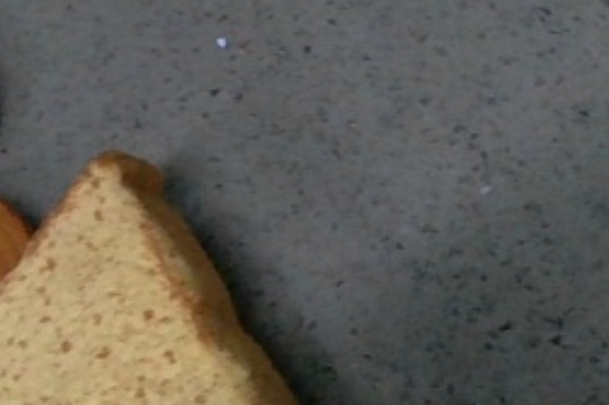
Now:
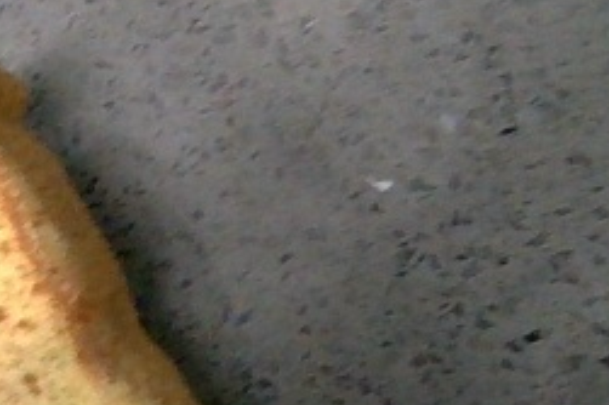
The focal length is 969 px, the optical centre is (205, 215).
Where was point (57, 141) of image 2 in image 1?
[183, 212]
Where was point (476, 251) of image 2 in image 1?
[466, 271]
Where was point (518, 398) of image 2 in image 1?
[496, 369]
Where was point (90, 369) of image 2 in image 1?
[206, 343]
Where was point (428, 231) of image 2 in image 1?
[434, 260]
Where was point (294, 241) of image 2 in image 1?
[345, 272]
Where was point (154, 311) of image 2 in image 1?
[252, 324]
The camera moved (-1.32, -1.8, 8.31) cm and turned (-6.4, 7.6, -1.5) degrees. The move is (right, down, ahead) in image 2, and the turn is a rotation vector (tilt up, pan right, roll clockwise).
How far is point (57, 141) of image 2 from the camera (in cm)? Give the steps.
In image 1: (183, 212)
Lens distortion: small
With the camera's turn undone = (183, 212) rotated by (6.4, -7.6, 1.5) degrees = (54, 100)
Shift in y = 100 - 141 = -41 px
Pixels from centre = 100 - 215 = -115 px
Depth = (focal length · move down - pixels from centre · move ahead) / shift = (969 · (-1.8) - (-115) · 8.31) / (-41) = (-1744.2 - (-955.65)) / (-41) = -788.55 / (-41) = 19.2 cm
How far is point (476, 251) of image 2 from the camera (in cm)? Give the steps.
In image 1: (466, 271)
Lens distortion: small
With the camera's turn undone = (466, 271) rotated by (6.4, -7.6, 1.5) degrees = (332, 167)
Shift in x = 332 - 476 = -144 px
Pixels from centre = 332 - 205 = 127 px
Depth = (focal length · move right - pixels from centre · move ahead) / shift = (969 · (-1.32) - 127 · 8.31) / (-144) = (-1279.08 - 1055.37) / (-144) = -2334.45 / (-144) = 16.2 cm
